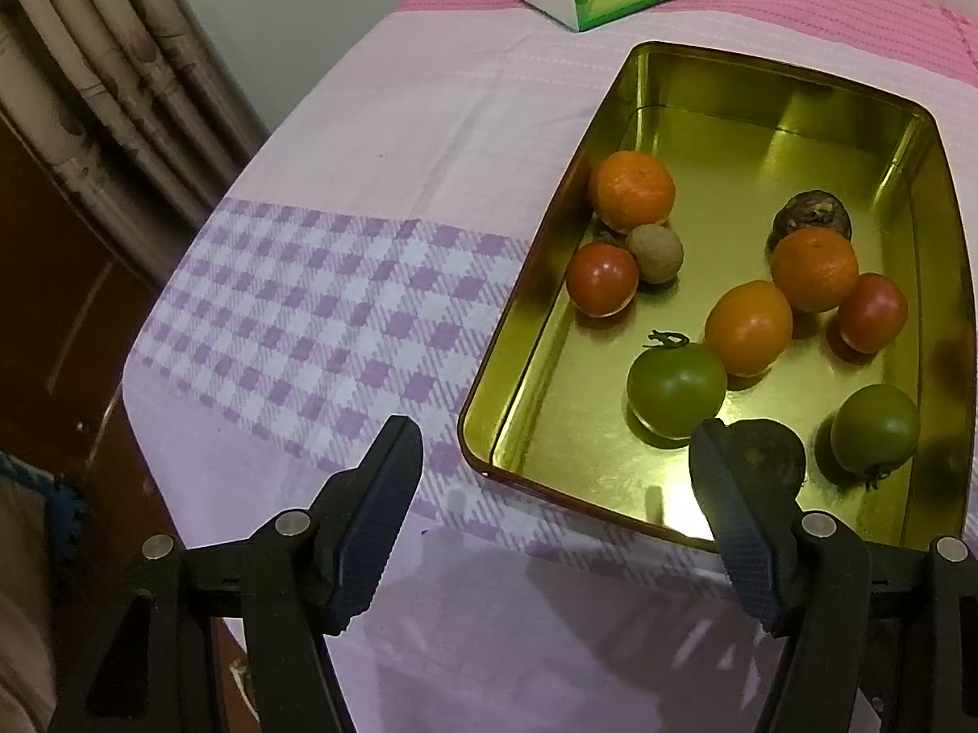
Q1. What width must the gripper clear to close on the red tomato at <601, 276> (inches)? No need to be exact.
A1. 1 in

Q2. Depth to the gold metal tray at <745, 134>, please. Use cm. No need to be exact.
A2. 26 cm

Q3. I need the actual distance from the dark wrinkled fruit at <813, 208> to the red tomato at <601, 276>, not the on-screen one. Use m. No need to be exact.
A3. 0.10 m

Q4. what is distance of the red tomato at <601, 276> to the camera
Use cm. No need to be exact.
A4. 20 cm

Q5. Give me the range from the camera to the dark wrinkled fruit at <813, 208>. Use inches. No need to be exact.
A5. 8 in

